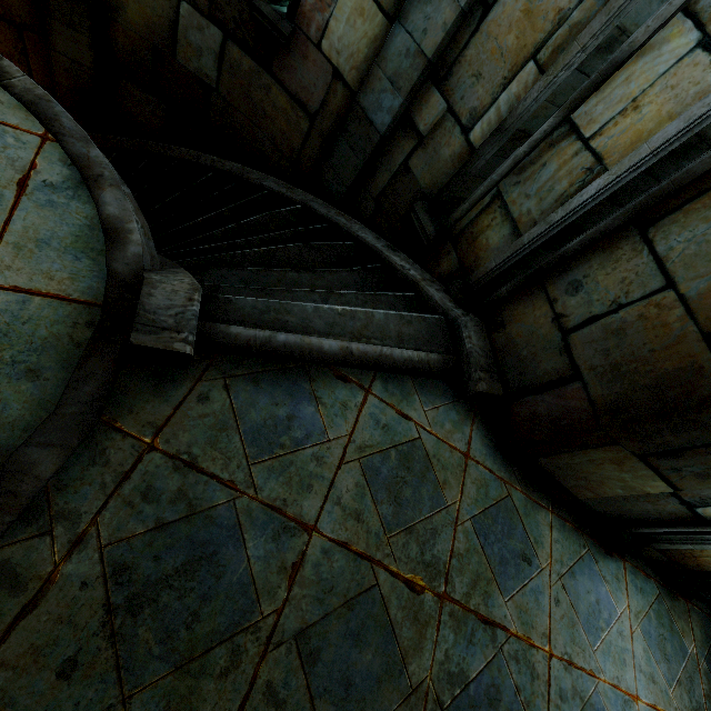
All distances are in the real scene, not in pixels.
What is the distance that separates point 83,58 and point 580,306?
6.08m

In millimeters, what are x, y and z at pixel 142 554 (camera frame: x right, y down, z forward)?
(-916, 859, 1531)

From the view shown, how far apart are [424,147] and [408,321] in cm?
182

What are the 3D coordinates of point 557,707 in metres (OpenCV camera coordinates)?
(1.27, 2.21, 2.23)

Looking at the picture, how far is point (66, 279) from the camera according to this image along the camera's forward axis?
1804 millimetres

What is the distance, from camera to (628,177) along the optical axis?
7.22 ft

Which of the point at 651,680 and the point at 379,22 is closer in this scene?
the point at 651,680

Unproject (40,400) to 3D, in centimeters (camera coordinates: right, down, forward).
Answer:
(-139, 20, 156)

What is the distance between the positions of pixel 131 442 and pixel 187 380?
39 cm

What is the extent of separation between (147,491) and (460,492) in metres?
1.95

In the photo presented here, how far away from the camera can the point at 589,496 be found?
2723 mm

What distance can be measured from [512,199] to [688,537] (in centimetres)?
291

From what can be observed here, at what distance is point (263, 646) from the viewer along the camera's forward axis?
1.62 metres

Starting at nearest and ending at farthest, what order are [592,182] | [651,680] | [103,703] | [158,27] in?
1. [103,703]
2. [592,182]
3. [651,680]
4. [158,27]

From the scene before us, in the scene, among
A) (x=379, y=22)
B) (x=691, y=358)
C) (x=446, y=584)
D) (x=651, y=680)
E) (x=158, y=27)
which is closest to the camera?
(x=691, y=358)

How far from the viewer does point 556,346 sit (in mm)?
2523

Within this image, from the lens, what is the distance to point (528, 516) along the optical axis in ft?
9.04

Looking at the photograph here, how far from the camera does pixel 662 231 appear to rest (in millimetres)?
2043

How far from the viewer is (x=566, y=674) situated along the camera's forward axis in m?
2.36

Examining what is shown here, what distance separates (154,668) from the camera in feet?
4.64

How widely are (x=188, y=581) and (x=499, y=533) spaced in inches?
80.2

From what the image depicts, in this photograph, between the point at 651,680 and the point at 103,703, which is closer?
the point at 103,703

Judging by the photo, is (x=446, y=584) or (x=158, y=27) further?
(x=158, y=27)
